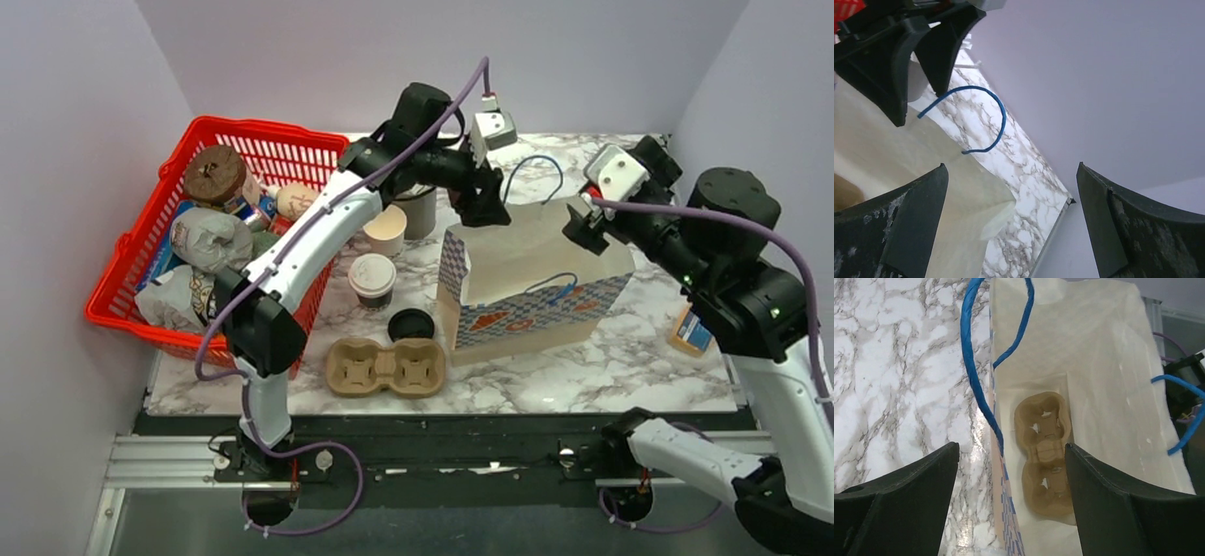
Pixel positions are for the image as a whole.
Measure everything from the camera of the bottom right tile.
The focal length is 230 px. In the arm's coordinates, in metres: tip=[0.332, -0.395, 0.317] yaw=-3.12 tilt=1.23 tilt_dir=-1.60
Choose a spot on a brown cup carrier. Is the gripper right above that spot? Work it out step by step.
Brown cup carrier: pixel (1044, 452)
Where the gripper would land: (999, 483)
Error right in the picture ~ 0.076 m
Error up in the picture ~ 0.049 m
Picture right, in the arm's axes = (cos(yaw), sin(yaw)) = (cos(-3.12), sin(-3.12)) = (-1.000, -0.022)
Picture up, in the arm's axes = (-sin(yaw), cos(yaw)) = (0.022, -1.000)
Move = error right * picture right + error up * picture up = 0.076 * (-1.000, -0.022) + 0.049 * (0.022, -1.000) = (-0.075, -0.051) m
New position = tip + move = (0.332, -0.395) + (-0.075, -0.051) = (0.257, -0.446) m
Distance to move = sqrt((-0.075)**2 + (-0.051)**2) = 0.091 m
Lined up (within 0.02 m)? 0.091 >= 0.02, so no
